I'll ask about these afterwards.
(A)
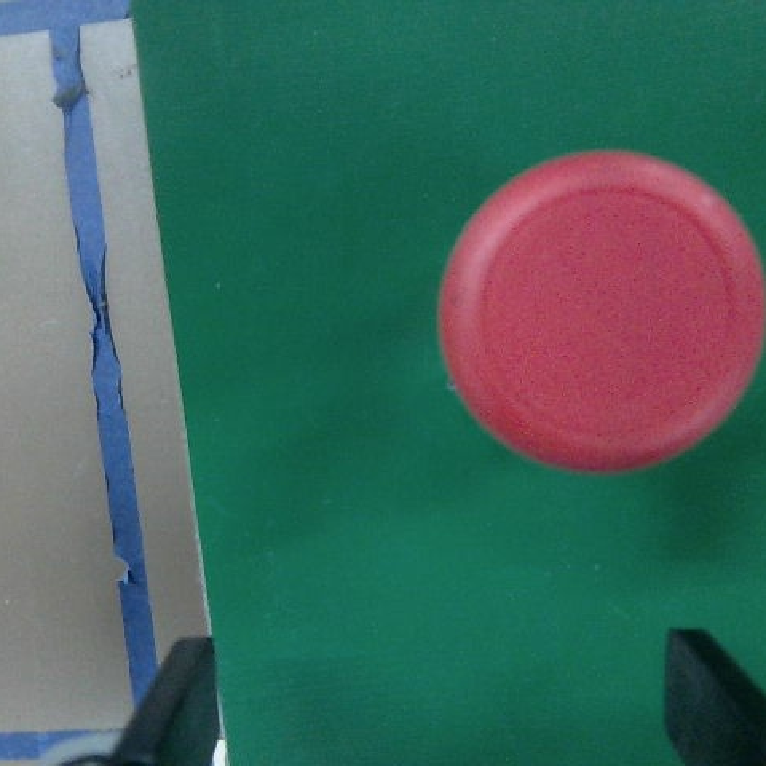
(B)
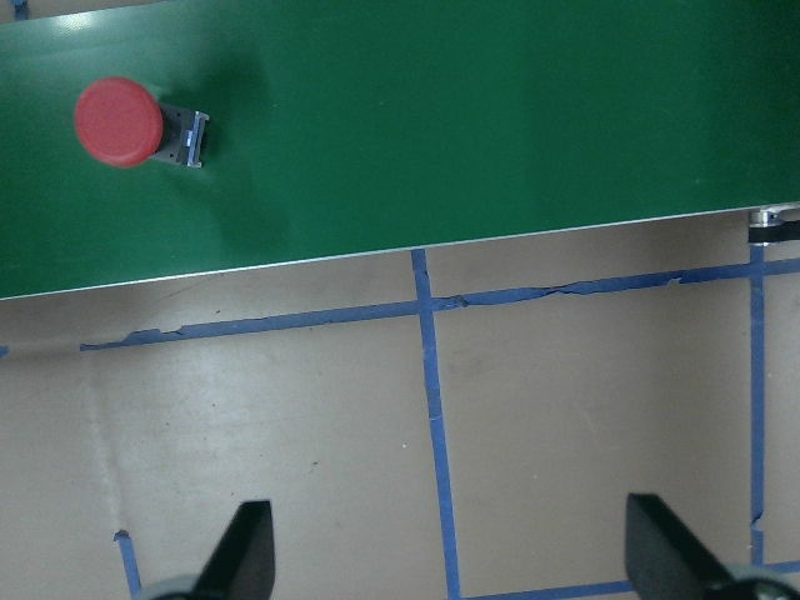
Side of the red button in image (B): left.
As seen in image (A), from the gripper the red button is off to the right.
